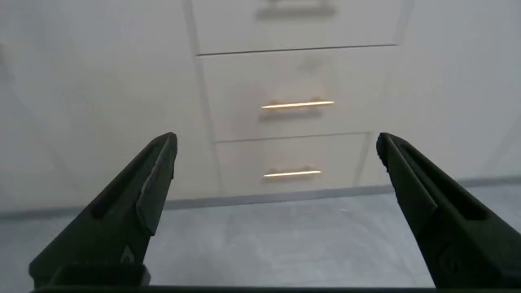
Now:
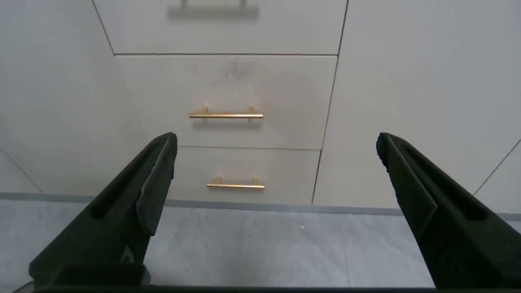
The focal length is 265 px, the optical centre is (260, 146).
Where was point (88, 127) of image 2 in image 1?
[155, 128]
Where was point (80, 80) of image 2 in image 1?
[159, 81]
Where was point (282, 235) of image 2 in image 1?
[327, 219]
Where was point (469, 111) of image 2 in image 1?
[492, 87]
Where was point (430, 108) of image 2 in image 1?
[462, 87]
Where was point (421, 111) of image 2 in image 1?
[455, 89]
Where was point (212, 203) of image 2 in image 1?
[257, 197]
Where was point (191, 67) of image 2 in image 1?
[270, 63]
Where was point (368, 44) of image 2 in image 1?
[420, 35]
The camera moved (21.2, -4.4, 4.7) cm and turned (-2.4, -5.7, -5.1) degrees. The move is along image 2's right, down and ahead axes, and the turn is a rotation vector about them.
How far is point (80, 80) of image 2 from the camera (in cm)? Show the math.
Same point in image 1: (159, 81)
Lens distortion: small
Corrected for the turn = (159, 81) rotated by (2.4, 5.7, 5.1) degrees = (194, 64)
Disparity in x = 194 - 80 = 114 px
Pixels from centre = 194 - 260 = -66 px
Depth = (focal length * move right - pixels from centre * move ahead) / disparity = (265 * 21.2 - (-66) * 4.7) / 114 = (5618 - (-310.2)) / 114 = 5928.2 / 114 = 52.0 cm
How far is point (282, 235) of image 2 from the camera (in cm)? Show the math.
Same point in image 1: (327, 219)
Lens distortion: small
Corrected for the turn = (327, 219) rotated by (2.4, 5.7, 5.1) degrees = (348, 216)
Disparity in x = 348 - 282 = 66 px
Pixels from centre = 348 - 260 = 88 px
Depth = (focal length * move right - pixels from centre * move ahead) / disparity = (265 * 21.2 - 88 * 4.7) / 66 = (5618 - 413.6) / 66 = 5204.4 / 66 = 78.9 cm
